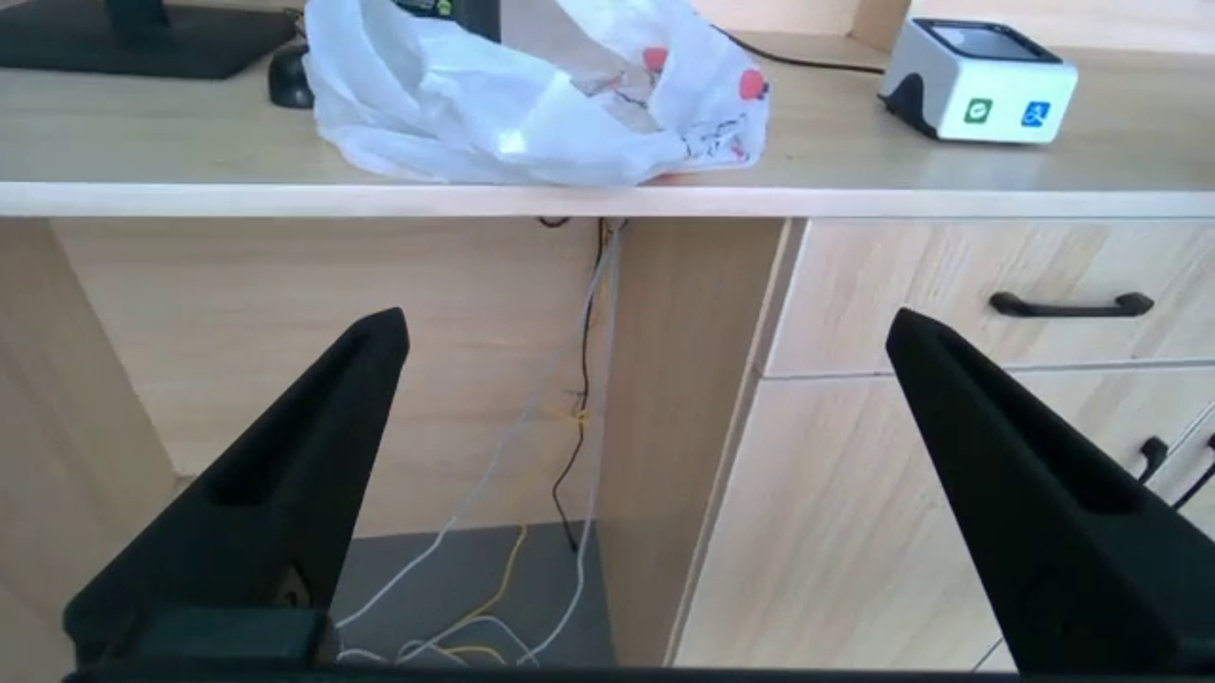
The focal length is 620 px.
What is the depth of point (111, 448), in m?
0.889
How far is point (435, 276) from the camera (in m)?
0.885
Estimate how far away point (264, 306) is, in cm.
88.1
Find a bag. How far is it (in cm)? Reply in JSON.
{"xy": [532, 95], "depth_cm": 25.4}
